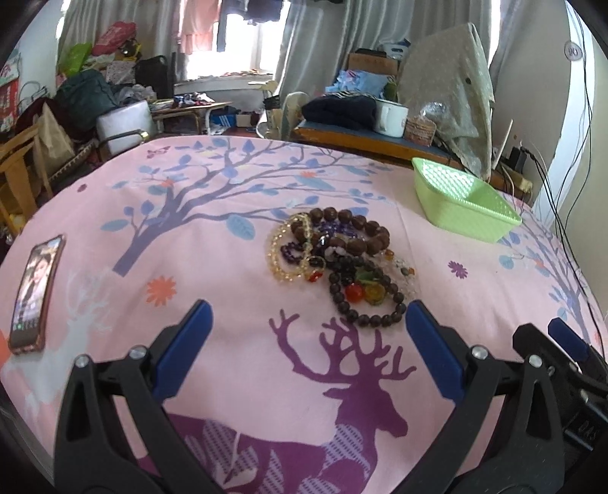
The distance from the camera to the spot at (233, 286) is 18.0 centimeters.
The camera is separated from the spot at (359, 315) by 17.1 centimeters.
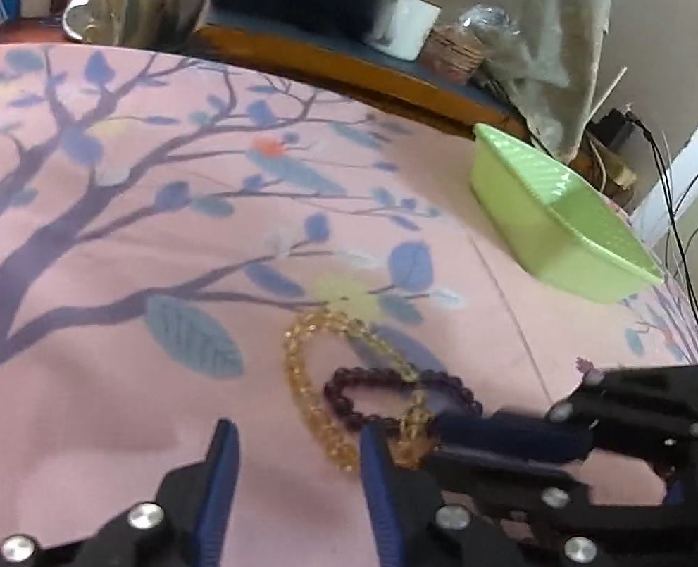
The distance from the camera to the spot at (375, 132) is 38.1 centimeters.
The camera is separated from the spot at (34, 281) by 13.9 centimeters.
